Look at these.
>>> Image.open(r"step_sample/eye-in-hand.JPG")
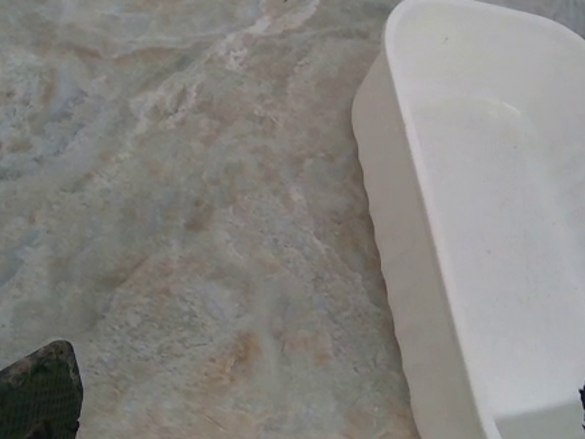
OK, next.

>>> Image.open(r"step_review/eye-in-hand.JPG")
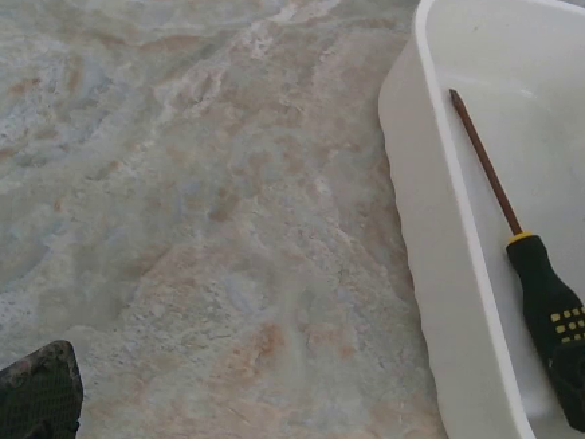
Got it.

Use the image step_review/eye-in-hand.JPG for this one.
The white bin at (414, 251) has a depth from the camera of 10 inches.
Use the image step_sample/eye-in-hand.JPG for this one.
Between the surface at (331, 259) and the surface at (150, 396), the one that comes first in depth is the surface at (150, 396).
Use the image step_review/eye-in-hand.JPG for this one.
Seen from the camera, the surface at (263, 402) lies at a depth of 8 inches.
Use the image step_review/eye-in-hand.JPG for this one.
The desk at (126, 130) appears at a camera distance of 9 inches.
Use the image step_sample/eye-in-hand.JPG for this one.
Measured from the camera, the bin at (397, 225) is 9 inches away.
